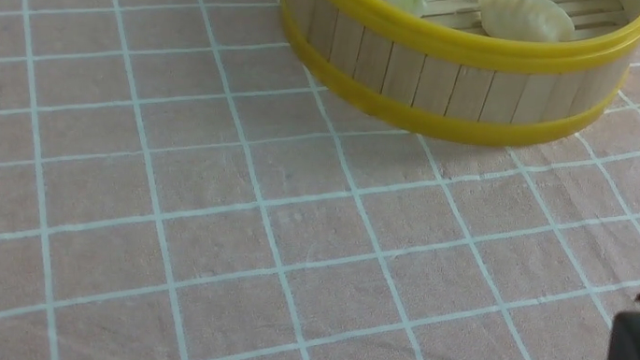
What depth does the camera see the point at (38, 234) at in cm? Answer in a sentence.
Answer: The z-distance from the camera to the point at (38, 234) is 37.8 centimetres.
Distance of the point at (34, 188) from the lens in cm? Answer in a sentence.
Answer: From the viewpoint of this photo, the point at (34, 188) is 39.5 centimetres away.
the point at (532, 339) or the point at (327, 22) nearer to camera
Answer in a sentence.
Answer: For the point at (532, 339) versus the point at (327, 22), closer to the camera is the point at (532, 339).
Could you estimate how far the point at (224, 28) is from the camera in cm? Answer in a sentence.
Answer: In this image, the depth of the point at (224, 28) is roughly 50.3 centimetres.
